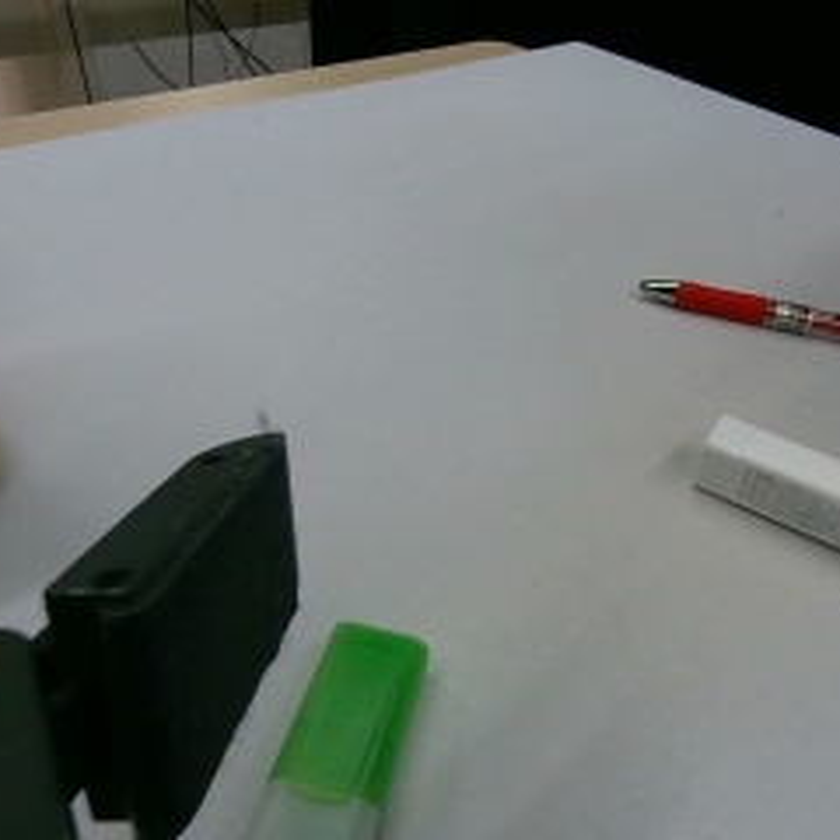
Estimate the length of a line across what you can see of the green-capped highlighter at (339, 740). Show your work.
Real size ≈ 2.4 cm
Opposite edges: (290, 724), (393, 758)
Size in the image = √((393 − 290)² + (758 − 724)²) = 108 px
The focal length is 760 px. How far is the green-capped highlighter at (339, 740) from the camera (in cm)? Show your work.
Distance = focal length × real size ÷ size in the image = 760 × 2.4 ÷ 108 = 16.9 cm
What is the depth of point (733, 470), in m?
0.237
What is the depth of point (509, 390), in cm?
27.8
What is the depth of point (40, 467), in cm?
22.4
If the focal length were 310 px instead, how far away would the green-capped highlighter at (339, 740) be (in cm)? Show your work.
Distance = focal length × real size ÷ size in the image = 310 × 2.4 ÷ 108 = 6.9 cm
